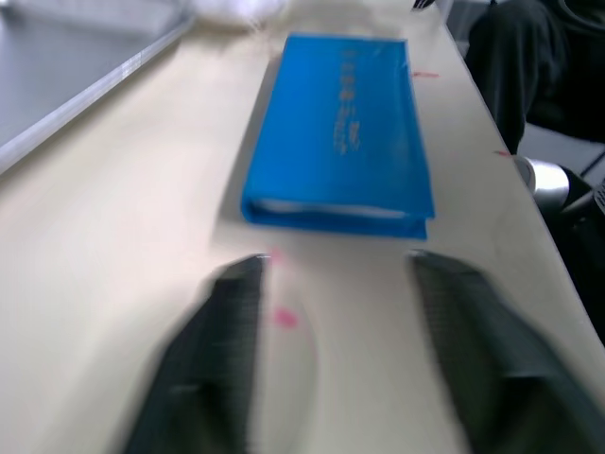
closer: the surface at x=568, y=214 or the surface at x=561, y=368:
surface at x=561, y=368
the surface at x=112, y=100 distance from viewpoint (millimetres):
230
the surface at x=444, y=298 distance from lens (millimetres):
78
